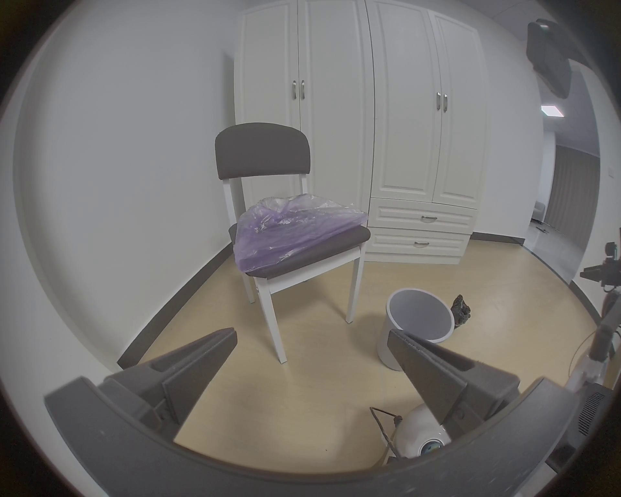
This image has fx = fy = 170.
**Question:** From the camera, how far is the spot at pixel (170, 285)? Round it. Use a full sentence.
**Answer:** The spot at pixel (170, 285) has a depth from the camera of 0.70 meters.

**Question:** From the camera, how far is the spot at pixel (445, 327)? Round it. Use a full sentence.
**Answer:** The spot at pixel (445, 327) has a depth from the camera of 0.41 meters.

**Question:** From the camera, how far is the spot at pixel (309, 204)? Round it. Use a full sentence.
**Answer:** The spot at pixel (309, 204) has a depth from the camera of 0.56 meters.

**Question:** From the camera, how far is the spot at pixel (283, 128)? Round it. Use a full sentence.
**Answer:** The spot at pixel (283, 128) has a depth from the camera of 0.58 meters.

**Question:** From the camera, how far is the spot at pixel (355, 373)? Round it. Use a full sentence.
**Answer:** The spot at pixel (355, 373) has a depth from the camera of 0.50 meters.

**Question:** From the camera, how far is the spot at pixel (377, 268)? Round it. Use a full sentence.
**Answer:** The spot at pixel (377, 268) has a depth from the camera of 1.07 meters.

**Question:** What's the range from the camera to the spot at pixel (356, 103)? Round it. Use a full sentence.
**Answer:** In camera coordinates, the spot at pixel (356, 103) has a depth of 0.68 meters.

